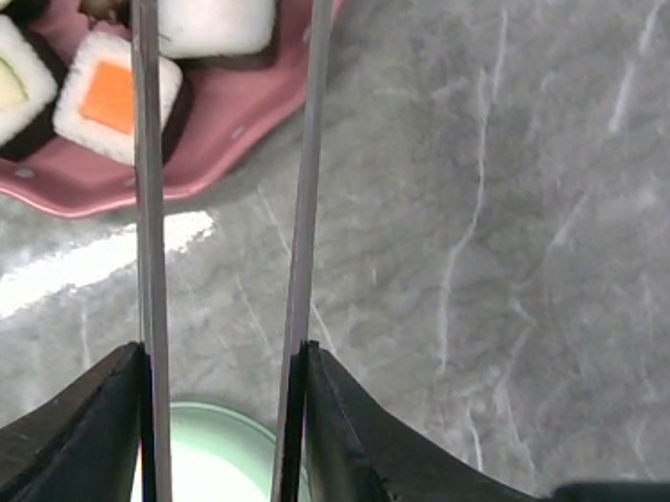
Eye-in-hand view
### Am I, at my fingertips, closer than 7.1 inches to the orange-topped square at 119,95?
A) No B) Yes
B)

### Quick one: lateral offset from the jaws to the pink plate at 108,185?
A) right by 2 inches B) left by 2 inches
B)

### Teleop check — nudging the hand 10 inches forward, would it still be short of the pink plate at 108,185?
A) No B) Yes
A)

